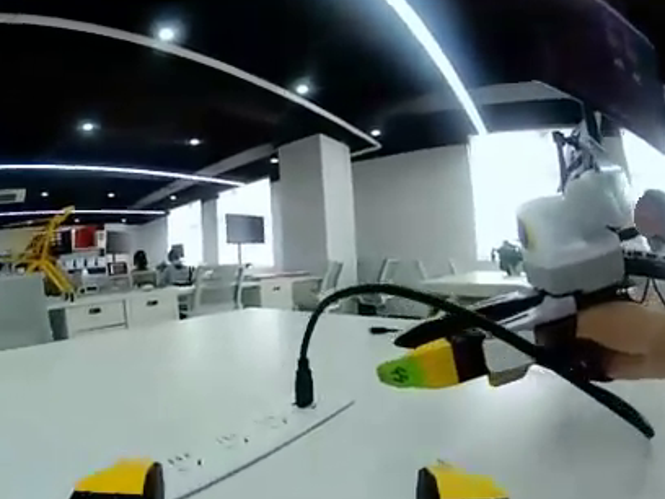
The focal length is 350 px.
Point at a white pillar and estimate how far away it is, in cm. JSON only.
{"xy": [317, 201], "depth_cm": 397.6}
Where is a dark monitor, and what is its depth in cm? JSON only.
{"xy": [242, 227], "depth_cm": 390.7}
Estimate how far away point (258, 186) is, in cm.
585.2
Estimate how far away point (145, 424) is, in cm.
26.8
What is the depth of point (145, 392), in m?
0.347
